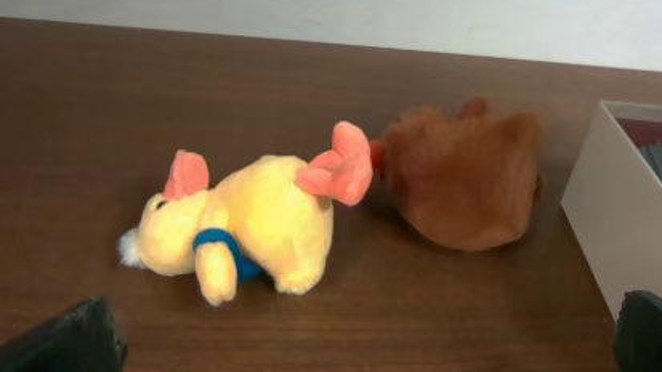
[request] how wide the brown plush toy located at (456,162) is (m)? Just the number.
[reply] 0.097
